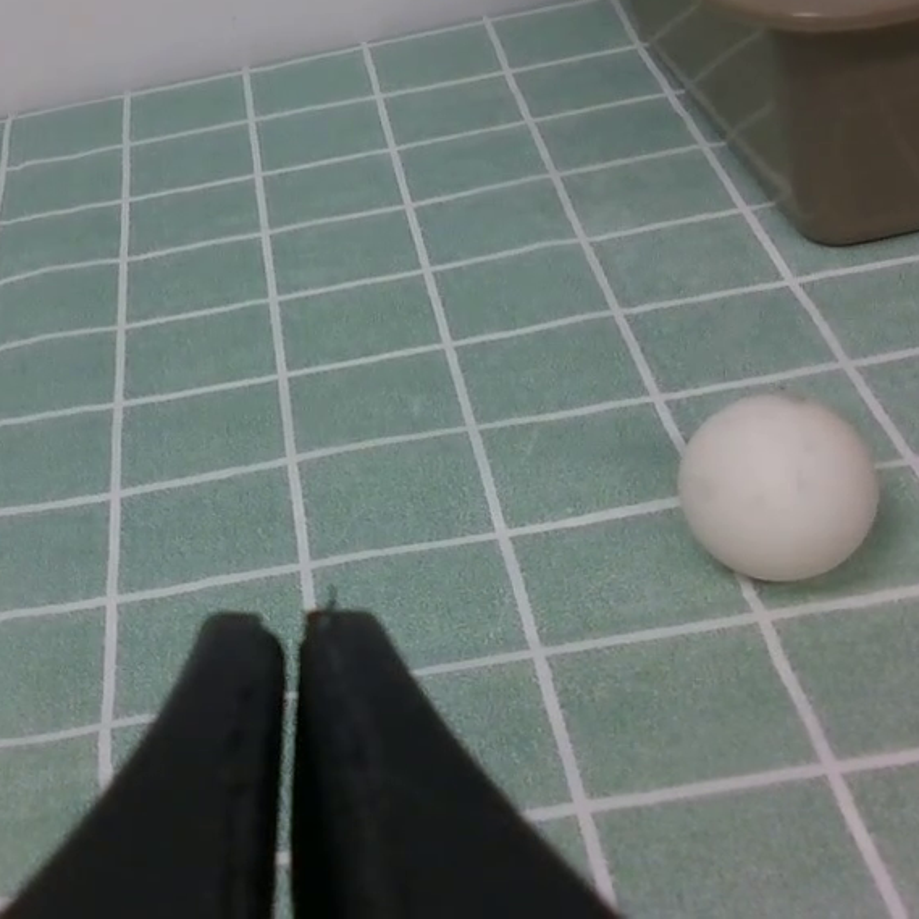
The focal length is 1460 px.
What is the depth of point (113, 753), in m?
0.31
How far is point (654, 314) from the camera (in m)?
0.40
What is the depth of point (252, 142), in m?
0.51
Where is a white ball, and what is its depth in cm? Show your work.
Location: (777, 464)
Edge pixels: (709, 419), (846, 556)
Apparent size = sqrt((846 - 709)^2 + (556 - 419)^2) = 194 px
Actual size: about 3.9 cm
Depth = focal length * actual size / apparent size = 1460 * 3.9 / 194 = 29.4 cm
